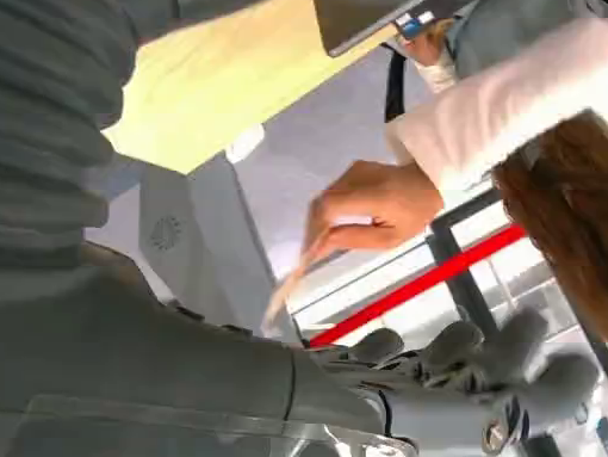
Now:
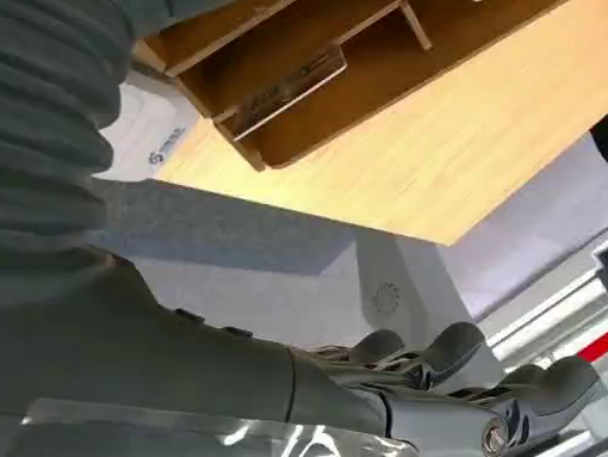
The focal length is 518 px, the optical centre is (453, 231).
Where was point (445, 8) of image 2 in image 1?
out of view
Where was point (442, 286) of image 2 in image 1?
[234, 229]
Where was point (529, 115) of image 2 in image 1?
[252, 46]
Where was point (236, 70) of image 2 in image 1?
out of view
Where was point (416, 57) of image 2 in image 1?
out of view
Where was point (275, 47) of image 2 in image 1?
out of view
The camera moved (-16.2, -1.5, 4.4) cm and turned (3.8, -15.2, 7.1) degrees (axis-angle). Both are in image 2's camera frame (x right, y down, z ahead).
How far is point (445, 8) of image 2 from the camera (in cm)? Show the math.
In image 1: out of view, so can't triangulate
Depth by eye ≈ 25.3 cm
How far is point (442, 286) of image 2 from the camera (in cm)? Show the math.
In image 1: (234, 229)
Lens distortion: small
Without the rotation = (234, 229) rotated by (-3.8, 15.2, -7.1) degrees = (385, 280)
Parallax in x = 385 - 442 = -57 px
Pixels from centre = 385 - 453 = -68 px
Depth = (focal length · move right - pixels from centre · move ahead) / parallax = (518 · (-16.2) - (-68) · 4.4) / (-57) = (-8391.6 - (-299.2)) / (-57) = -8092.4 / (-57) = 142.0 cm
